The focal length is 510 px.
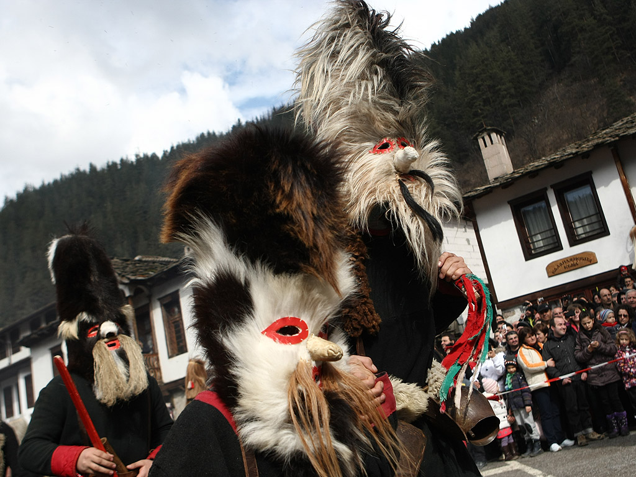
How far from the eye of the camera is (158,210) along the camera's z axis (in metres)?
1.51

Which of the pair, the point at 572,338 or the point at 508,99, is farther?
the point at 508,99

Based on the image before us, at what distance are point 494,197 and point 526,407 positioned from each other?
10.5m

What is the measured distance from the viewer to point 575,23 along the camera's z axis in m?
45.1

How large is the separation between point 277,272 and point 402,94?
1.08 meters

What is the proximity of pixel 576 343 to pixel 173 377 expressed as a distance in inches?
647

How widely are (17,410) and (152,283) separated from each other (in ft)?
54.0

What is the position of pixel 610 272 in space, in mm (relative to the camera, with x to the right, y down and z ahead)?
(8249, 956, 14516)

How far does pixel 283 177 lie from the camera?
1267mm

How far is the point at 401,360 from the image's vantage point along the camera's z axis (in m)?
1.77

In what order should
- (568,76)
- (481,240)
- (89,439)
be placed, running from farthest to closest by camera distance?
(568,76) → (481,240) → (89,439)

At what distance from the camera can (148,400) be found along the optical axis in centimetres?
296

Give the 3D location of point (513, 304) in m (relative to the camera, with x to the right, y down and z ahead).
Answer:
(6.20, 2.08, 16.31)

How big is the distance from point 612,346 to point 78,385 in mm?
6867

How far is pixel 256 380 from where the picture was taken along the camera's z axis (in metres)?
1.20

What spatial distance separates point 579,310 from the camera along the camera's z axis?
862 cm

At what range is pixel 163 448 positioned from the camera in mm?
1228

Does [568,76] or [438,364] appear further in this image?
[568,76]

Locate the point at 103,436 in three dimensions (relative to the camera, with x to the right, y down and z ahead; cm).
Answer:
(-115, 106, 275)

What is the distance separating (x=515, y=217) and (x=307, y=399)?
652 inches

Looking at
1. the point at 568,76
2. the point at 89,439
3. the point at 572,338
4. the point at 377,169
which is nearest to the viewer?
the point at 377,169

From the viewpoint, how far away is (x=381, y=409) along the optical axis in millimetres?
1385

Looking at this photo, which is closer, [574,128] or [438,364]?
[438,364]
